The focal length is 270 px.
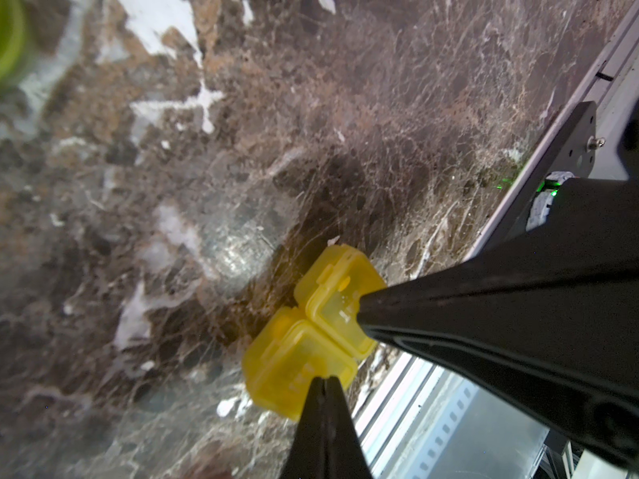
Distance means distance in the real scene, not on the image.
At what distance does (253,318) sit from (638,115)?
0.13m

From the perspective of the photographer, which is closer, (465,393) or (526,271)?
(526,271)

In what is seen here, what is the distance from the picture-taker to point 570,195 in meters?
0.18

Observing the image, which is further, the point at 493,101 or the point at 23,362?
the point at 493,101

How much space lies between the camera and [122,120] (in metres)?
0.07

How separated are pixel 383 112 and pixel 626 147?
0.08 meters

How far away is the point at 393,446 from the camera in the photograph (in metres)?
0.19

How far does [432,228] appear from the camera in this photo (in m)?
0.15

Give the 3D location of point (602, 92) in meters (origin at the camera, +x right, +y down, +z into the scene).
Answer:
(0.270, -0.131, 0.249)

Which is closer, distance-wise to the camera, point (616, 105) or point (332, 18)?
point (332, 18)

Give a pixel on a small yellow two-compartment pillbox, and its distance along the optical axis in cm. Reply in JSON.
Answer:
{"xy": [302, 353], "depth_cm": 9.1}

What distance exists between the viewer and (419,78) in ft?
0.40

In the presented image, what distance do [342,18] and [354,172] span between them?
0.05 meters

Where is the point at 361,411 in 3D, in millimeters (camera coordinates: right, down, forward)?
(25, 96, 159)

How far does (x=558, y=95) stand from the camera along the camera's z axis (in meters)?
0.20

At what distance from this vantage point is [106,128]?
0.07 meters

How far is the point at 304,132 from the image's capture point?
0.324ft

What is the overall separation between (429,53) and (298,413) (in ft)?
0.50
